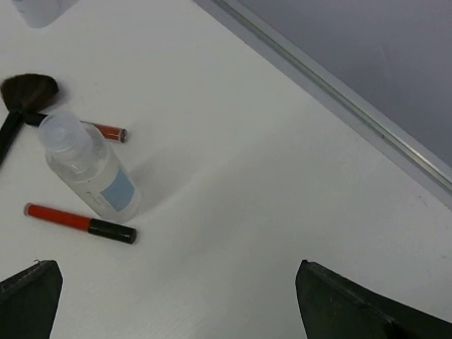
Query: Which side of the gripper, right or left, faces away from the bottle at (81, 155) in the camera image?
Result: Right
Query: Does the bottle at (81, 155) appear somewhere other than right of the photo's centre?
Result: Yes
